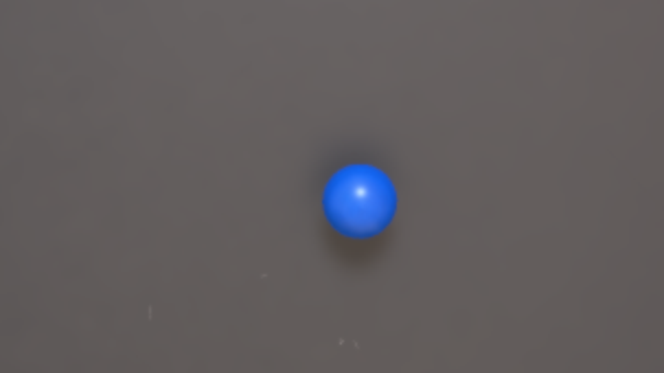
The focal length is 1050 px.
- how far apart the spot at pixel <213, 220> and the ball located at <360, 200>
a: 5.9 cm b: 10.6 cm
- a
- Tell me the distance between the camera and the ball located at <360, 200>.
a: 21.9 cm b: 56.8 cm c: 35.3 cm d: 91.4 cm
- c
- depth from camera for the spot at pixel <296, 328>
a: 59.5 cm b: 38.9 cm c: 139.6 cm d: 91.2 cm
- b
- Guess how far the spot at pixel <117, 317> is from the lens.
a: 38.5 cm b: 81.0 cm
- a
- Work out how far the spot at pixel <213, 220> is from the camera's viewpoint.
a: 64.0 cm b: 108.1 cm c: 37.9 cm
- c
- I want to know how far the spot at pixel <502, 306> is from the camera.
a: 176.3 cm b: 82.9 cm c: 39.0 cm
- c
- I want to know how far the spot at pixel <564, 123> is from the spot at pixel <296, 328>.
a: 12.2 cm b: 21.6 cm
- a
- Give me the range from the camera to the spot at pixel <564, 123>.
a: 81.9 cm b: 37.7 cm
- b
